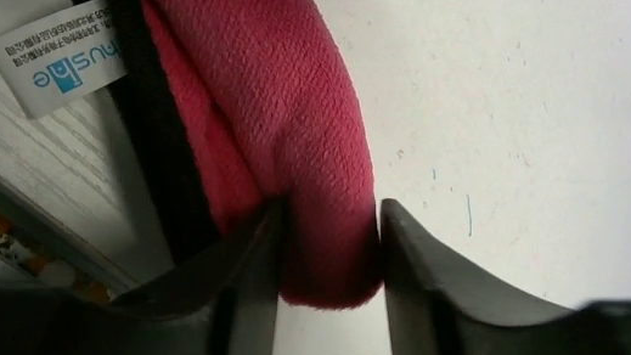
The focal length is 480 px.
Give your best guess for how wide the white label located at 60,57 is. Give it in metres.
I'd say 0.028 m.
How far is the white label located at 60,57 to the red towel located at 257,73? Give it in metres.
approx 0.051 m
